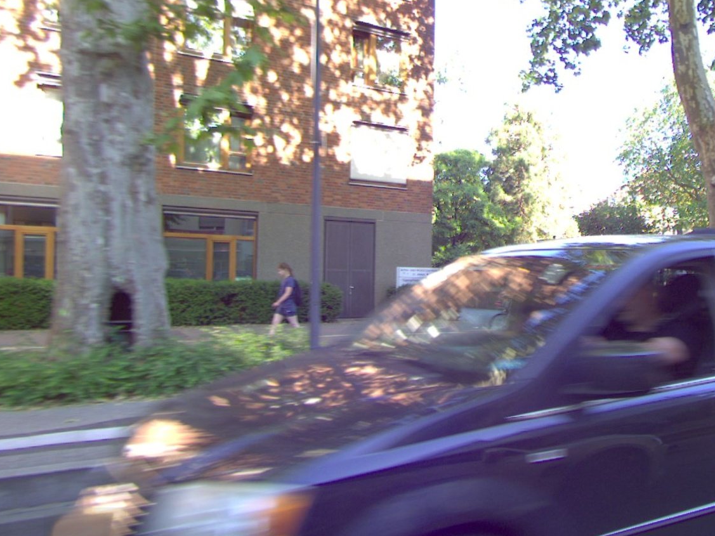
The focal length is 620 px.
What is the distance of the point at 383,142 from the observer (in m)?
20.4

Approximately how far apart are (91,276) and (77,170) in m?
1.05

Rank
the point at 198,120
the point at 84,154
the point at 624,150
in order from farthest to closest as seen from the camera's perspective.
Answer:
1. the point at 624,150
2. the point at 84,154
3. the point at 198,120

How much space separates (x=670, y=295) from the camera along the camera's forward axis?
2.42 metres

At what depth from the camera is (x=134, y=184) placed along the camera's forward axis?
6.98 m

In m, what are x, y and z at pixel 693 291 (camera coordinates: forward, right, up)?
(2.56, 1.48, -0.10)

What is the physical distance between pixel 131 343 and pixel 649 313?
5.61 metres

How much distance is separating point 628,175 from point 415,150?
41.9 m

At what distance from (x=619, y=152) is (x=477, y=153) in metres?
14.2

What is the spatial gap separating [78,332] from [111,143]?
1860 mm

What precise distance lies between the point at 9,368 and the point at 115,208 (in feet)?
5.62

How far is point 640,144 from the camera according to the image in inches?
2176

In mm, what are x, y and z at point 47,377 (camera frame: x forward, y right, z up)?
(6161, -2754, -958)

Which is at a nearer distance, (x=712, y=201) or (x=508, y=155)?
(x=712, y=201)

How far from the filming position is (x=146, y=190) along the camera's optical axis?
279 inches

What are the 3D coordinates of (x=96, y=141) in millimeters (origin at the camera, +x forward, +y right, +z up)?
(6810, -2591, 1226)

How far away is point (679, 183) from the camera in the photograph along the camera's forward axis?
51.9 metres

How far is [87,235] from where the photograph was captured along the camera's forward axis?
6720 millimetres

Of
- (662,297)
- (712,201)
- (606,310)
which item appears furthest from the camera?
(712,201)

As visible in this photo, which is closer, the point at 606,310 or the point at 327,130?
the point at 606,310

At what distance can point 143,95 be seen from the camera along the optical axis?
7147mm

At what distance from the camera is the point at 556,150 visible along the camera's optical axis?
45.2 m

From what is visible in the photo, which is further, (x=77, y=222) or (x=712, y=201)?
(x=712, y=201)
